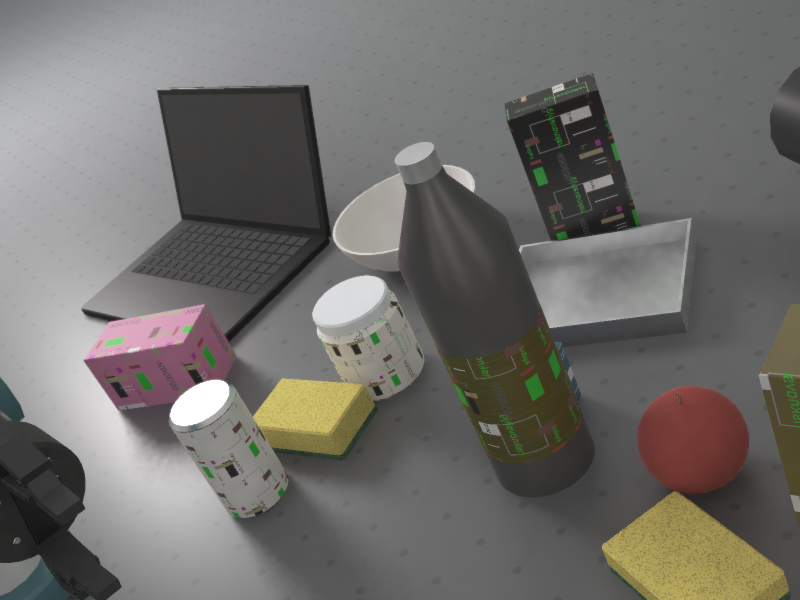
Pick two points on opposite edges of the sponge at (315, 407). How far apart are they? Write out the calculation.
Actual size ≈ 7.7 cm
Opposite edges: (312, 456), (317, 381)
Size in pixels = √((317 − 312)² + (456 − 381)²) = 75 px
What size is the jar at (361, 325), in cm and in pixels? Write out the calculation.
Actual size ≈ 12.4 cm
Opposite edges: (340, 283), (396, 394)
Size in pixels = √((396 − 340)² + (394 − 283)²) = 124 px
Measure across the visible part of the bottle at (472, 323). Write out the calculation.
Actual size ≈ 8.6 cm
Opposite edges: (433, 341), (536, 295)
Size in pixels = √((536 − 433)² + (341 − 295)²) = 113 px
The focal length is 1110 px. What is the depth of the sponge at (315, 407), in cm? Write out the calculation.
Depth = focal length × actual size / size in pixels = 1110 × 7.7 / 75 = 114.0 cm
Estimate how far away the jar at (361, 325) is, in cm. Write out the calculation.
Depth = focal length × actual size / size in pixels = 1110 × 12.4 / 124 = 111.0 cm
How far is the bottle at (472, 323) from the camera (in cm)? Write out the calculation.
Depth = focal length × actual size / size in pixels = 1110 × 8.6 / 113 = 84.5 cm
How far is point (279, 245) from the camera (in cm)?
141.4
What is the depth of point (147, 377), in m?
1.220
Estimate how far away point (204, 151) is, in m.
1.507
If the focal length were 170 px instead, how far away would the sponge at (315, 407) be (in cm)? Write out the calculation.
Depth = focal length × actual size / size in pixels = 170 × 7.7 / 75 = 17.5 cm
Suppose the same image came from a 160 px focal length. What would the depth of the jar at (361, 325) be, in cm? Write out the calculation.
Depth = focal length × actual size / size in pixels = 160 × 12.4 / 124 = 16.0 cm
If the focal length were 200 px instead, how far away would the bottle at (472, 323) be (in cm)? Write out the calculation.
Depth = focal length × actual size / size in pixels = 200 × 8.6 / 113 = 15.2 cm
